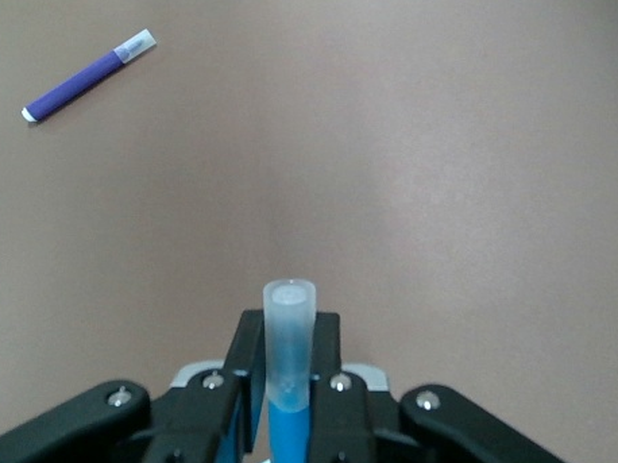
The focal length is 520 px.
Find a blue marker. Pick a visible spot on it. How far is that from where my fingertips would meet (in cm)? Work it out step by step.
Where the fingertips would meet: at (294, 346), depth: about 16.4 cm
Blue marker: at (141, 42), depth: about 47.5 cm
Ahead = object depth - fingertip depth = 47.5 - 16.4 = 31.1 cm
Right of the fingertips: about -16.0 cm
Down from the fingertips: about -16.3 cm
Distance = sqrt(ahead^2 + right^2 + down^2) = sqrt(31.1^2 + (-16.0)^2 + (-16.3)^2) = 38.6 cm
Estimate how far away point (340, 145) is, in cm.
37.7
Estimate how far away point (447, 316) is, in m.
0.301
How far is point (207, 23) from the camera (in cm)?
47.7
